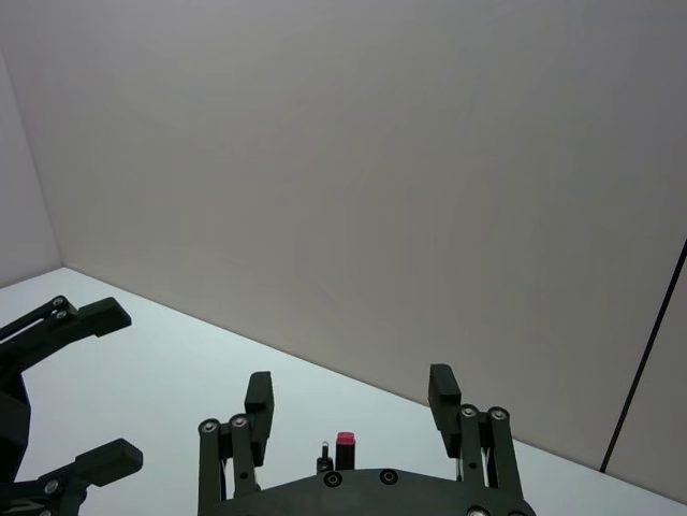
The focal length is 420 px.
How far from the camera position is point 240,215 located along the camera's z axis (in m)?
0.560

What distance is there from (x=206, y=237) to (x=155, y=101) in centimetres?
19.2

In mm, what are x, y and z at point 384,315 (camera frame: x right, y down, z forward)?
(52, 68, 504)

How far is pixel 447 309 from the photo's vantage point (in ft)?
1.510

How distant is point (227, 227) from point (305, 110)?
0.684 ft

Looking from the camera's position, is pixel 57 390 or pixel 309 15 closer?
pixel 309 15

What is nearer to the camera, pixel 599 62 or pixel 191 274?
pixel 599 62

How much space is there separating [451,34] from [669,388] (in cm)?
36.9

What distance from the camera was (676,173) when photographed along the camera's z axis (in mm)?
319

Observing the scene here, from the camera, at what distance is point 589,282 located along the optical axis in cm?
37.8

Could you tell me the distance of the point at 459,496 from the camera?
9.7 cm

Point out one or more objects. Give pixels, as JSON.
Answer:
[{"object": "red cap", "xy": [346, 441]}]

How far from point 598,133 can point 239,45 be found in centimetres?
36.9

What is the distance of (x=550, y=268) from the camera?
15.38 inches

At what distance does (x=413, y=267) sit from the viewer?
0.461 metres

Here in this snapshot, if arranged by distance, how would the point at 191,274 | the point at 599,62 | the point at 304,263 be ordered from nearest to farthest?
the point at 599,62 → the point at 304,263 → the point at 191,274

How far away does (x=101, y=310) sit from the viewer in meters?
0.216

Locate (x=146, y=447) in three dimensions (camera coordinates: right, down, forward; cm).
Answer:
(-21.5, 20.9, 46.4)
